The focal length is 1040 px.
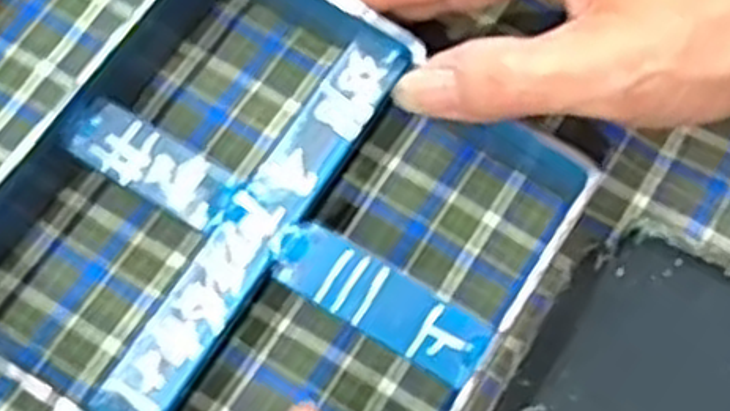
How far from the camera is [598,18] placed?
0.295 metres

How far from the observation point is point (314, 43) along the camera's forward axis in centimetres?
36.3

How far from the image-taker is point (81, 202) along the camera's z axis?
0.345 metres

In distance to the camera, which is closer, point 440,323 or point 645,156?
point 440,323

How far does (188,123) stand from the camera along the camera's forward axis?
0.351m

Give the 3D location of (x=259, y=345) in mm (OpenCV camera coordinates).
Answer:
(-32, 43, 328)

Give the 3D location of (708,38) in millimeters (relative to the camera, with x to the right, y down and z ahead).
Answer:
(100, -48, 290)

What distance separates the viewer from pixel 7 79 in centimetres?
36.1

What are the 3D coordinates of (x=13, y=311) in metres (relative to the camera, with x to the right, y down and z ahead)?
(-0.107, 0.032, 0.334)

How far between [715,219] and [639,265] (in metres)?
0.029

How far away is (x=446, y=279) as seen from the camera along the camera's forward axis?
332 mm

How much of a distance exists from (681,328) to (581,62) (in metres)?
0.101

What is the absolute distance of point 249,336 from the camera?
329 millimetres

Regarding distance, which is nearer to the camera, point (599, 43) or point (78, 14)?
point (599, 43)

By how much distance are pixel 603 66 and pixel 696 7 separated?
34 mm

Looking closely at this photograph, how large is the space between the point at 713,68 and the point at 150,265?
184 mm

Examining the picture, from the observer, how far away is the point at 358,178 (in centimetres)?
34.5

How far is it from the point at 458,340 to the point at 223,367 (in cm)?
7.5

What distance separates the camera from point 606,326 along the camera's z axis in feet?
1.087

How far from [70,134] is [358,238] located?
0.094 metres

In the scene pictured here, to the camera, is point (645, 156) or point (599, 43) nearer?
point (599, 43)
